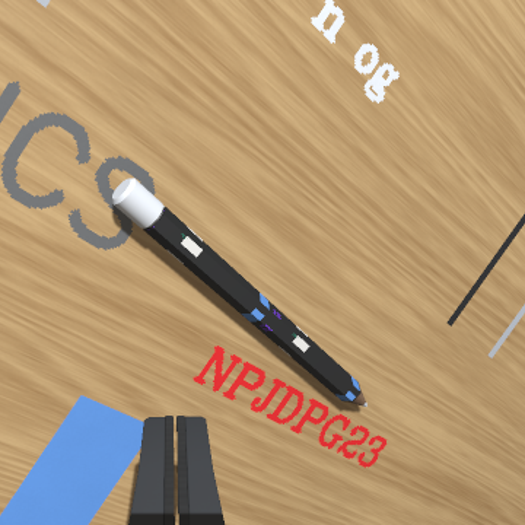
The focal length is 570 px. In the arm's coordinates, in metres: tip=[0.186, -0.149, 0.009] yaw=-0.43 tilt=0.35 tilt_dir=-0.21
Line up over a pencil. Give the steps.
Pencil: at (232, 288)
Where the gripper would land: (133, 357)
Gap right in the picture ≈ 0.028 m
Gap up in the picture ≈ 0.021 m
Picture right, in the arm's axes = (cos(yaw), sin(yaw)) = (cos(-0.43), sin(-0.43)) = (0.909, -0.417)
Picture up, in the arm's axes = (-sin(yaw), cos(yaw)) = (0.417, 0.909)
Move = gap right × picture right + gap up × picture up = 0.028 × (0.909, -0.417) + 0.021 × (0.417, 0.909) = (0.034, 0.007) m
Target = tip + move = (0.186, -0.149) + (0.034, 0.007) = (0.220, -0.142) m
Length of the move = √(0.034² + 0.007²) = 0.035 m
Lined up before the move (within 0.02 m)? 0.035 ≥ 0.02, so no
